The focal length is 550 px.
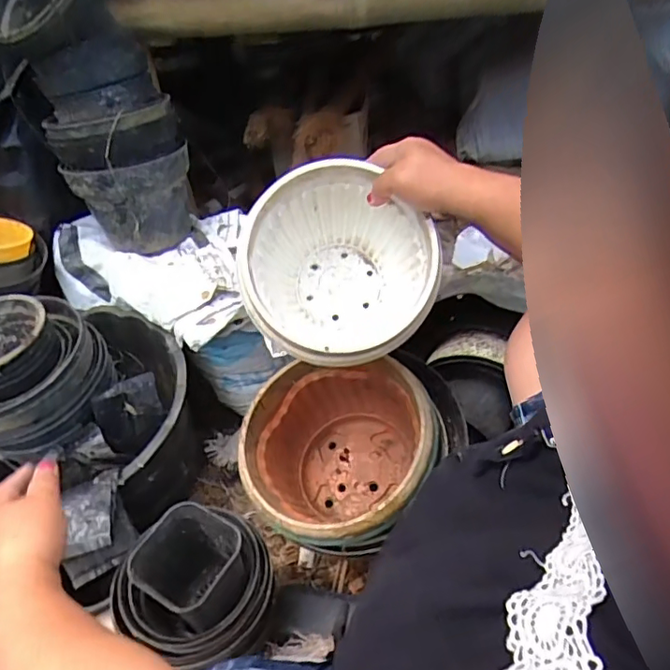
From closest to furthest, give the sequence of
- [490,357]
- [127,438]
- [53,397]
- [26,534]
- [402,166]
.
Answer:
[26,534] < [402,166] < [53,397] < [127,438] < [490,357]

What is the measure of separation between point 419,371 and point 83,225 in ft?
1.913

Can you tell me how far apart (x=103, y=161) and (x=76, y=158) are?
0.052 m

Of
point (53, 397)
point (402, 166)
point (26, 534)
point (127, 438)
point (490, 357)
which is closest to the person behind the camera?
point (26, 534)

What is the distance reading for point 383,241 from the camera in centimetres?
66.1

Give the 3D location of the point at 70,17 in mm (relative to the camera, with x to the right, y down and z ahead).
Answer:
(-297, -357, 623)

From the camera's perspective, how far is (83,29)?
65.1 cm

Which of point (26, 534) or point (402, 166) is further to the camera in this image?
point (402, 166)

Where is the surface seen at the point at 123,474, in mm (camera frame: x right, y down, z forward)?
(-263, 174, 690)

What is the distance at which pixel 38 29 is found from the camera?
0.617 metres

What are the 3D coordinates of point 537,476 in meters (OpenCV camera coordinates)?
(0.118, 0.083, 0.323)

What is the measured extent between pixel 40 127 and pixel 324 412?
54.6 cm

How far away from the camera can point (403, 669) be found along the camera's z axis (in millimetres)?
240

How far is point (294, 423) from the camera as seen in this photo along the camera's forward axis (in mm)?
752

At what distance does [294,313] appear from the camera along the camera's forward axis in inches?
25.89

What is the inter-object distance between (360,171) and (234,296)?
297mm

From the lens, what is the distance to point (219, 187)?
1.380m

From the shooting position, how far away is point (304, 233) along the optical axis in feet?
2.149

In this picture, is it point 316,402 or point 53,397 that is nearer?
point 53,397

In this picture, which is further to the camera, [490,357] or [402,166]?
[490,357]

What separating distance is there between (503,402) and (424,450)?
9.20 inches

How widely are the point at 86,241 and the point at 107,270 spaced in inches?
2.80

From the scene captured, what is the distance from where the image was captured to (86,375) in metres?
0.678
